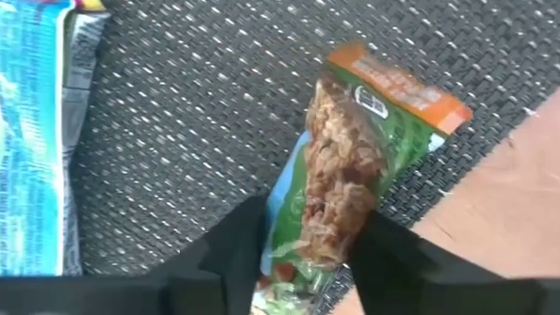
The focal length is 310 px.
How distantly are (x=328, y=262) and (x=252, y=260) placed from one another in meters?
0.021

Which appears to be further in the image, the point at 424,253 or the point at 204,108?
the point at 204,108

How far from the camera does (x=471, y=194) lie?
0.106 metres

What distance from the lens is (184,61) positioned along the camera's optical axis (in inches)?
3.90

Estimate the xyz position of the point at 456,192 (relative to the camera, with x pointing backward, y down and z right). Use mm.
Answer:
(-106, 12, 61)

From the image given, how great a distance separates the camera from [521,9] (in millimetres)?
89

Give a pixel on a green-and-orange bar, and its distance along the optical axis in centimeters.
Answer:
[354, 170], 8.0 centimeters

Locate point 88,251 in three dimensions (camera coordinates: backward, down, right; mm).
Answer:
(-123, 39, -79)

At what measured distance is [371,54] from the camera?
0.319 feet

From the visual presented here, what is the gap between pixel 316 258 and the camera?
0.279ft

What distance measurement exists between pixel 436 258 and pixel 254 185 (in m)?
0.064

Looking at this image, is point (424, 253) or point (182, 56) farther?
point (182, 56)

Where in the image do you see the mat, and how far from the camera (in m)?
(532, 180), 0.103 m

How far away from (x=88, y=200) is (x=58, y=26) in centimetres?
6.4

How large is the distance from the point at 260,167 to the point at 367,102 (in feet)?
0.141

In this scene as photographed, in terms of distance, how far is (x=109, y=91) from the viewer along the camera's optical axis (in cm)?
10.4

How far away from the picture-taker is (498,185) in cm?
10.4

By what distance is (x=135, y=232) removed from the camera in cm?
11.7
